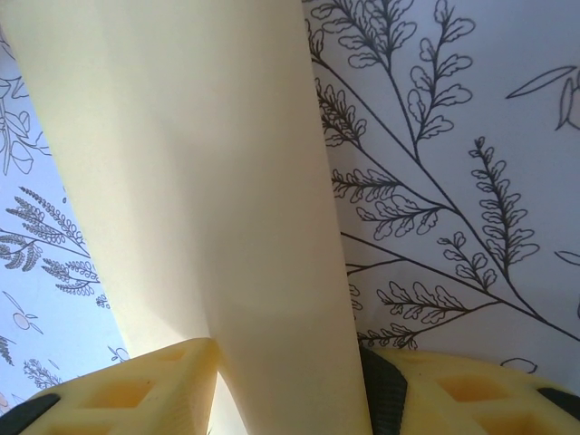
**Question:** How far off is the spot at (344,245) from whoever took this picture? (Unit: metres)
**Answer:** 0.079 meters

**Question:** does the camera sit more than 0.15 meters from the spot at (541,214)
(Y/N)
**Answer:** N

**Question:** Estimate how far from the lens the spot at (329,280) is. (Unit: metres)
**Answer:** 0.078 meters

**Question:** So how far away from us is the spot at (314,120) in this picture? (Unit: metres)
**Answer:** 0.070 meters

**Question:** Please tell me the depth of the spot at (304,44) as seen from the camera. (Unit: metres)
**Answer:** 0.067 meters

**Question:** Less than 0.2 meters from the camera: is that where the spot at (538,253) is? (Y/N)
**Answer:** Y

